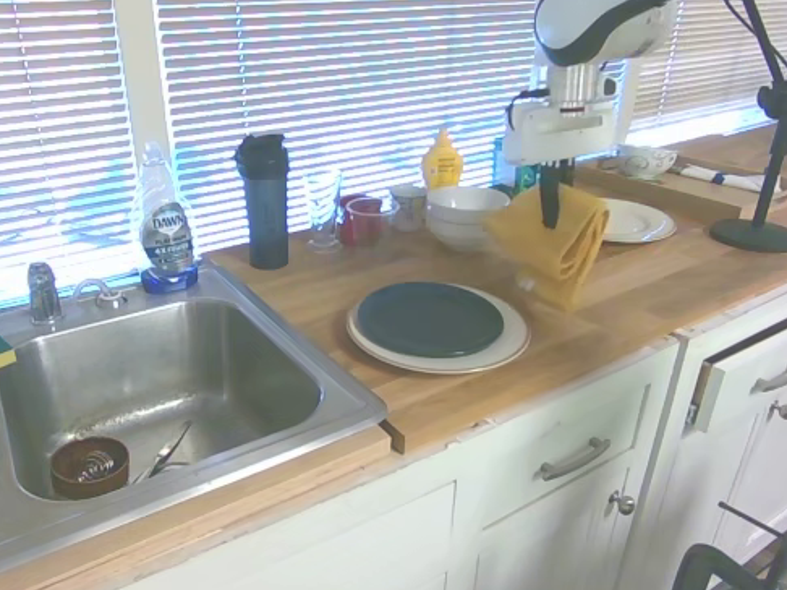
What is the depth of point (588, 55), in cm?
73.6
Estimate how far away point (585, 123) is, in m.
0.908
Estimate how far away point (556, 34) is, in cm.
73.4
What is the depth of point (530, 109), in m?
0.847
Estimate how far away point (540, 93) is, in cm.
86.6
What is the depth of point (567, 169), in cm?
91.9
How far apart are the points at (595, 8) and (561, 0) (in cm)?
4.2
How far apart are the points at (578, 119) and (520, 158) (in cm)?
12.1
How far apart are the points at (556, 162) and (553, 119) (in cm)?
6.5
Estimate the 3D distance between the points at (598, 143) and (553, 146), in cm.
9.6
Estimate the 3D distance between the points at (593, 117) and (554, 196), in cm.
12.4
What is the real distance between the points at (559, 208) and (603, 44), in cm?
26.2
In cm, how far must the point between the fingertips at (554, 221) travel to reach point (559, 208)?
2.5
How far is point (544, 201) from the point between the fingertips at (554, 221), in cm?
3.4
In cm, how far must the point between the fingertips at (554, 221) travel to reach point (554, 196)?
4.4
